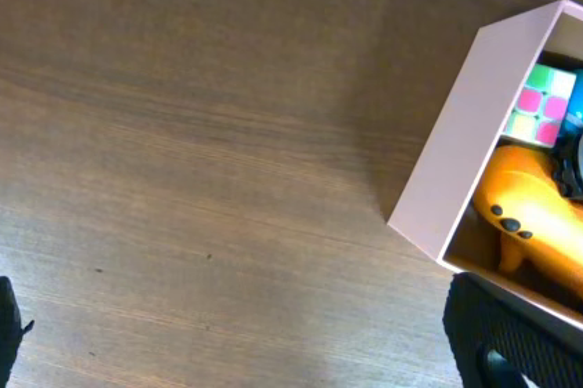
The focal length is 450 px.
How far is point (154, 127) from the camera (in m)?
0.393
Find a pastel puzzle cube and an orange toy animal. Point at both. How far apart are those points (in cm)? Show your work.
Pastel puzzle cube: at (542, 104), depth ~ 32.9 cm
Orange toy animal: at (560, 234), depth ~ 32.4 cm
Gap in the image plane ~ 9.6 cm
Depth gap = 32.9 - 32.4 = 0.5 cm
Total distance = sqrt(gap in the image plane**2 + depth gap**2) = sqrt(9.6**2 + 0.5**2) = 9.6 cm
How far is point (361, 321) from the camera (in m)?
0.398
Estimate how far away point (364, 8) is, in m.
0.384
